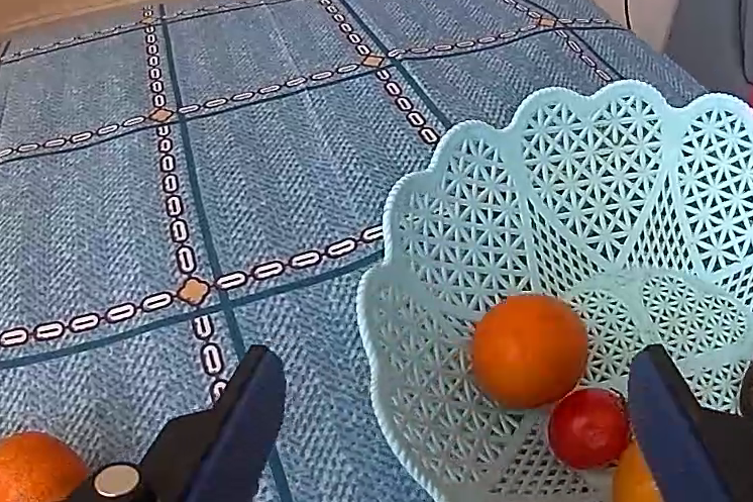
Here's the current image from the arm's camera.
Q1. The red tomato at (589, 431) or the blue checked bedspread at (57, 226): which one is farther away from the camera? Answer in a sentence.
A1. Measured from the camera, the farther of the red tomato at (589, 431) and the blue checked bedspread is the blue checked bedspread.

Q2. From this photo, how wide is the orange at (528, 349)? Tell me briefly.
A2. The orange at (528, 349) measures 3.7 cm across.

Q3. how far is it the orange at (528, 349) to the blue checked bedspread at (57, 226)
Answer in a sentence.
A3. In the real scene, the orange at (528, 349) and the blue checked bedspread at (57, 226) are separated by 21.7 cm, point to point.

